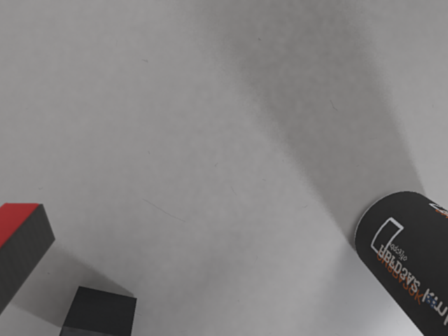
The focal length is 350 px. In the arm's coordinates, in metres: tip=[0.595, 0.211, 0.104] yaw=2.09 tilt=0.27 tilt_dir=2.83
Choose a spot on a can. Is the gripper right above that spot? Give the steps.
Can: pixel (423, 267)
Spot straight below the gripper: (213, 123)
Offset right in the picture ≈ 0.104 m
Offset up in the picture ≈ -0.066 m
Picture right, in the arm's axes = (cos(yaw), sin(yaw)) = (cos(2.09), sin(2.09)) = (-0.496, 0.868)
Picture up, in the arm's axes = (-sin(yaw), cos(yaw)) = (-0.868, -0.496)
Move = offset right × picture right + offset up × picture up = 0.104 × (-0.496, 0.868) + (-0.066) × (-0.868, -0.496) = (0.006, 0.123) m
Target = tip + move = (0.595, 0.211) + (0.006, 0.123) = (0.601, 0.334) m
Length of the move = √(0.006² + 0.123²) = 0.123 m
Lined up (within 0.02 m)? 0.123 ≥ 0.02, so no
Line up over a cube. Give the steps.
Cube: pixel (99, 314)
Spot straight below the gripper: (213, 123)
Offset right in the picture ≈ -0.073 m
Offset up in the picture ≈ -0.109 m
Picture right, in the arm's axes = (cos(yaw), sin(yaw)) = (cos(2.09), sin(2.09)) = (-0.496, 0.868)
Picture up, in the arm's axes = (-sin(yaw), cos(yaw)) = (-0.868, -0.496)
Move = offset right × picture right + offset up × picture up = -0.073 × (-0.496, 0.868) + (-0.109) × (-0.868, -0.496) = (0.131, -0.009) m
Target = tip + move = (0.595, 0.211) + (0.131, -0.009) = (0.726, 0.202) m
Length of the move = √(0.131² + (-0.009)²) = 0.131 m
Lined up before moving (within 0.02 m)? 0.131 ≥ 0.02, so no
